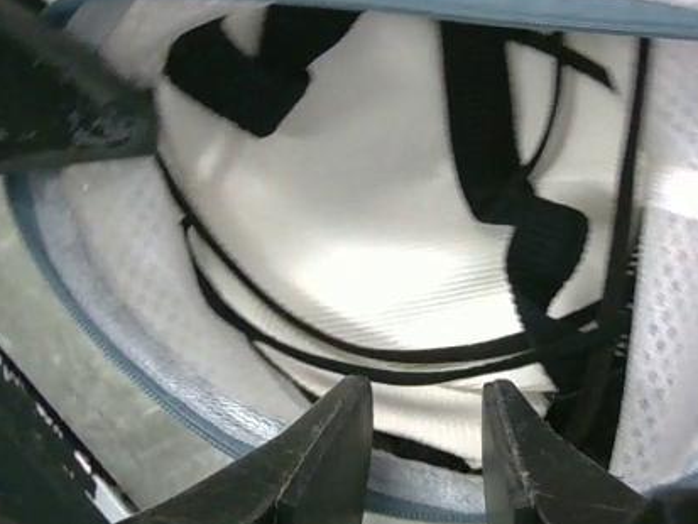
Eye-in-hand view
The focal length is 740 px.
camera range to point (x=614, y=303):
0.163 metres.
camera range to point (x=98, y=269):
0.176 metres.
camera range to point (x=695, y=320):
0.145 metres.
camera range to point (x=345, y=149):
0.195 metres.
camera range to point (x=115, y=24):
0.161 metres.
